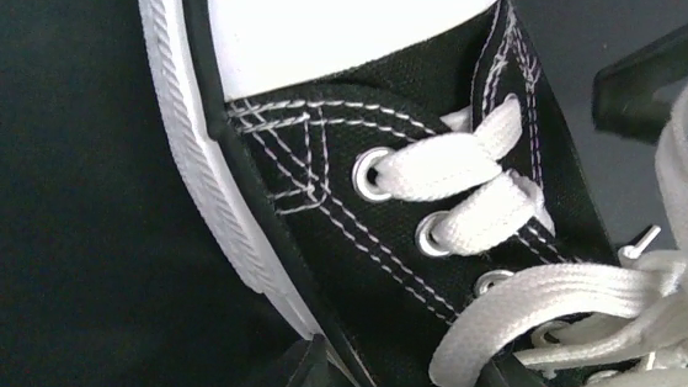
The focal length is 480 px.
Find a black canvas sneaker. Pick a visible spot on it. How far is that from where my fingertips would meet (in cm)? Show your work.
Where the fingertips would meet: pixel (398, 366), depth ≈ 9.6 cm
Black canvas sneaker: pixel (373, 152), depth ≈ 8.0 cm
Ahead = object depth - fingertip depth = 8.0 - 9.6 = -1.6 cm
Right of the fingertips ≈ -0.4 cm
Down from the fingertips ≈ -4.1 cm
Distance = √(ahead² + right² + down²) = √((-1.6)² + (-0.4)² + (-4.1)²) = 4.4 cm
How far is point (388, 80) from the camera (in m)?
0.08
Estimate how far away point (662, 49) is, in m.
0.12
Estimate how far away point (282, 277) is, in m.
0.09
